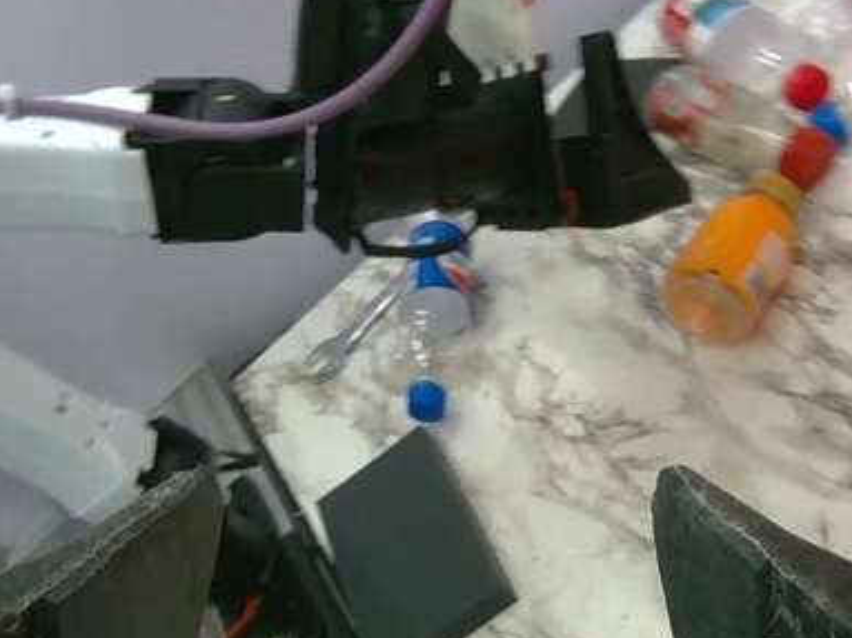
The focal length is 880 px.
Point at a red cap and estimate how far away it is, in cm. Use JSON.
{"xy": [808, 154], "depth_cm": 59.3}
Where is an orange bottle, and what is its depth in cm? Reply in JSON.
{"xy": [730, 274], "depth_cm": 53.0}
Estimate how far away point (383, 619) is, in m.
0.553
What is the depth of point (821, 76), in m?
0.617
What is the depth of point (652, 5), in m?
0.876
